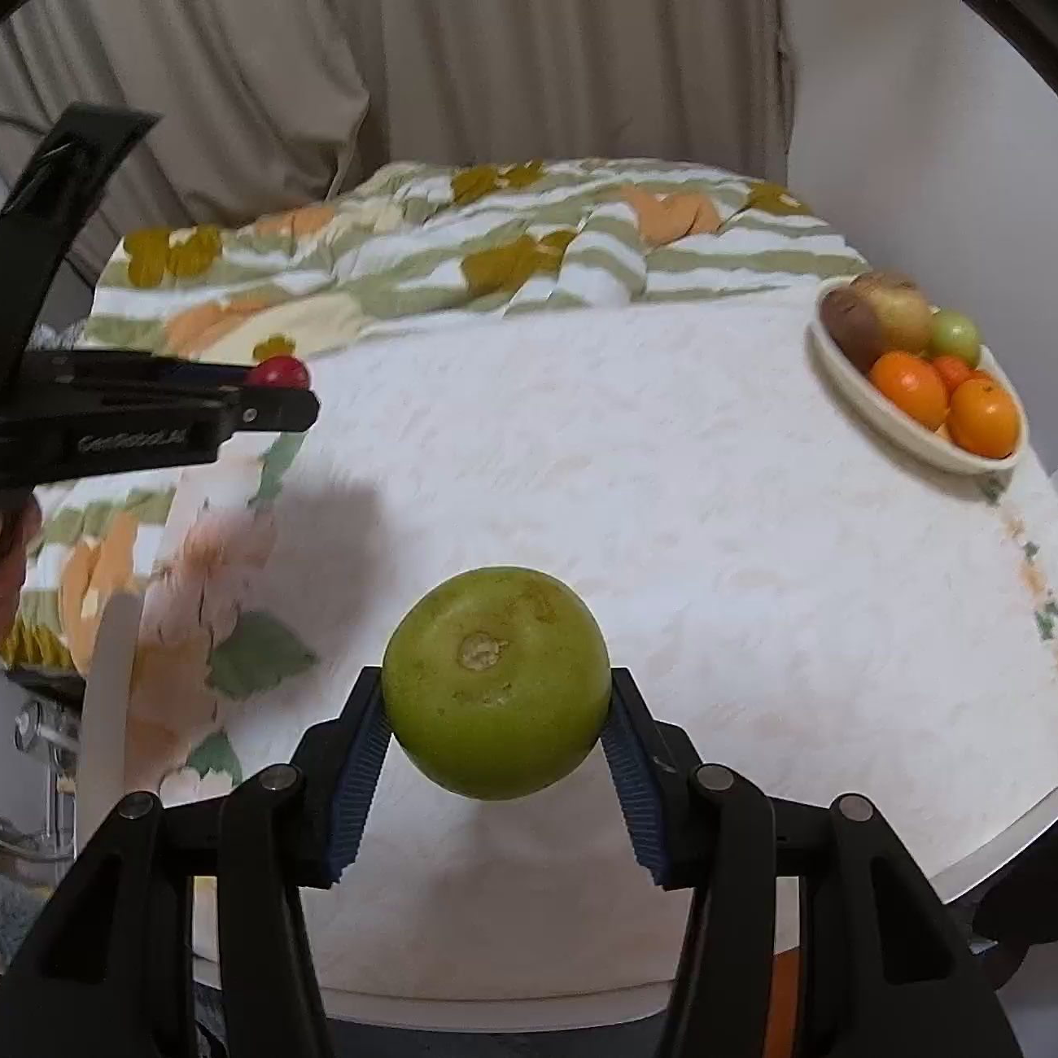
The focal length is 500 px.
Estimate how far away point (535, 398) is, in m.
0.294
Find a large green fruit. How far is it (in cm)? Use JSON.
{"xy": [497, 681], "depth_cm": 9.1}
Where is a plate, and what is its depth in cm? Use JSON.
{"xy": [872, 405], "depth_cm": 22.1}
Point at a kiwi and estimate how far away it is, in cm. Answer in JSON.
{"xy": [850, 321], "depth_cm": 22.4}
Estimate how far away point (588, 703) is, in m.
0.095
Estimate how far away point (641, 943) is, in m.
0.147
